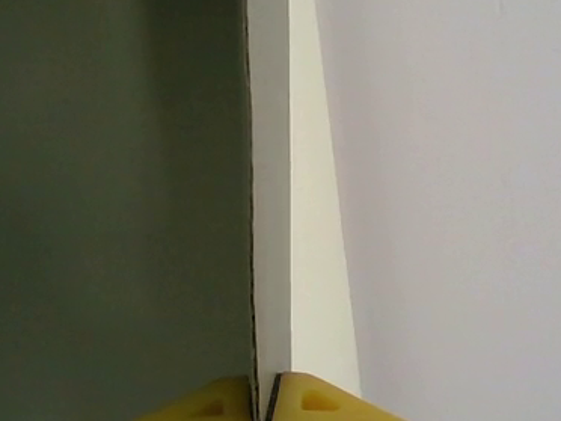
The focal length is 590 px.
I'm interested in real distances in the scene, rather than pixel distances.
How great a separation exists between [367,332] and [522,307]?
119mm

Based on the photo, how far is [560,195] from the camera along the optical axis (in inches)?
15.53

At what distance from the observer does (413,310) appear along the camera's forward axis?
1.518ft

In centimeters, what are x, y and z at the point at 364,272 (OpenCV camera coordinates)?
(6.6, 4.9, 47.8)

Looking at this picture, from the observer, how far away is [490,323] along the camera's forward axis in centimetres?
43.5

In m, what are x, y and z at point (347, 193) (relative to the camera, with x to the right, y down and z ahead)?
(0.052, -0.013, 0.468)

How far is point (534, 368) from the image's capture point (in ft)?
1.41

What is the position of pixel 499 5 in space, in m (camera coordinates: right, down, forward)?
(0.143, -0.134, 0.384)

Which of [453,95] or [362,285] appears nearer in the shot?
[453,95]

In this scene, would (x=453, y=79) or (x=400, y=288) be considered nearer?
(x=453, y=79)

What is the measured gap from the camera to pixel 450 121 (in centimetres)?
41.5

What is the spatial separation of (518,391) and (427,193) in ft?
0.52

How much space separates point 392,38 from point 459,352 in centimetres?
23.7

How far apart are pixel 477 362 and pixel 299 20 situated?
0.28 m

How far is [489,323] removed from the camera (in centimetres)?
43.5

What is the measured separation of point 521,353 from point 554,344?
2.4 cm

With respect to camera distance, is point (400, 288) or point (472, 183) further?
point (400, 288)

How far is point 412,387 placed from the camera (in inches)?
18.67

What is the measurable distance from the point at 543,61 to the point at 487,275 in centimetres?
15.1

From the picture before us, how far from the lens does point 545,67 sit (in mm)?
382

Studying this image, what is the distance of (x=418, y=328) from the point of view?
0.46 metres
